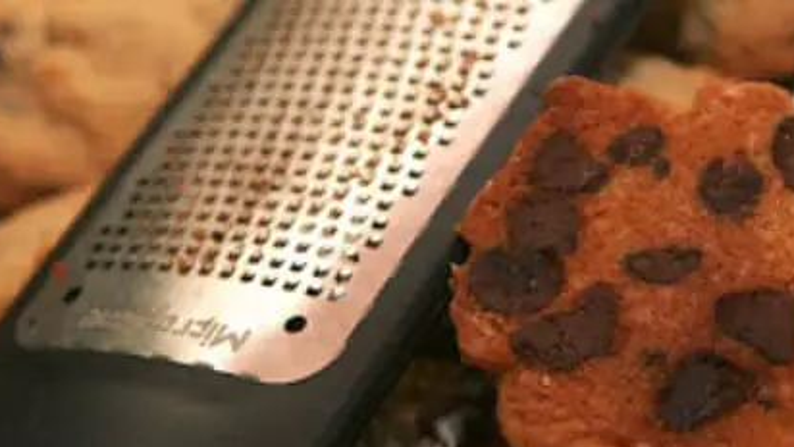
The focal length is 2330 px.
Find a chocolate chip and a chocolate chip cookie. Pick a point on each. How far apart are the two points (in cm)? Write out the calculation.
Chocolate chip: pixel (571, 332), depth ~ 35.6 cm
Chocolate chip cookie: pixel (683, 307), depth ~ 35.5 cm
Gap across the image ~ 1.7 cm
Depth gap = 35.6 - 35.5 = 0.1 cm
Total distance = sqrt(gap across the image**2 + depth gap**2) = sqrt(1.7**2 + 0.1**2) = 1.7 cm
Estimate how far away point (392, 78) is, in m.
0.404
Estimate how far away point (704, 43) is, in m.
0.424
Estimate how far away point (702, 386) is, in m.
0.348
